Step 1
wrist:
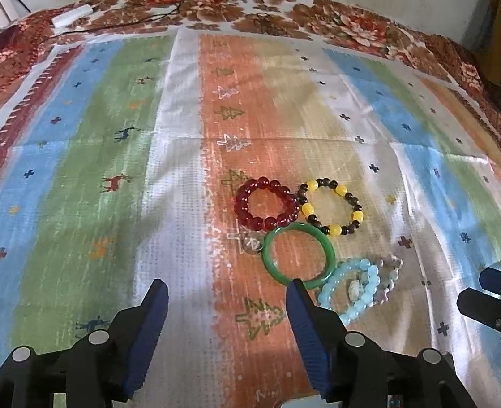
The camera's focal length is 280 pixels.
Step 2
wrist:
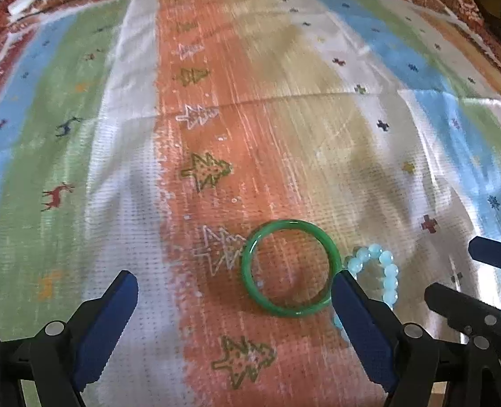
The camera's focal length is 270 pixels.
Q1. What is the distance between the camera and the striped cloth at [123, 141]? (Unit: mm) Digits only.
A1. 232

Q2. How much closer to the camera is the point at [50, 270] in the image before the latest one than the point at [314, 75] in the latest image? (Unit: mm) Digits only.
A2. 90

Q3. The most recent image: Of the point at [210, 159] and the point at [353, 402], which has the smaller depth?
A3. point at [353, 402]

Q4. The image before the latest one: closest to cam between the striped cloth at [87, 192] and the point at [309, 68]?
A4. striped cloth at [87, 192]

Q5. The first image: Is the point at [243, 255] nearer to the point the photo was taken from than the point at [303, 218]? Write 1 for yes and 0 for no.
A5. 1

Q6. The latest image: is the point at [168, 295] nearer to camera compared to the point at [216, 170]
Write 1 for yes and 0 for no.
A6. 1

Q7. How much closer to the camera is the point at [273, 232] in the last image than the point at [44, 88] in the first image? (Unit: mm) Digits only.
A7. 185

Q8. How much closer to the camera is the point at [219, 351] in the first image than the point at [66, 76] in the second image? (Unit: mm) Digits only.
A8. 88

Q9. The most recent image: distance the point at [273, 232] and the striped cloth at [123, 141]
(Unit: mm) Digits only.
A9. 161

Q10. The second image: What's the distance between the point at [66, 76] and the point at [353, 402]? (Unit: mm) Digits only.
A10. 472

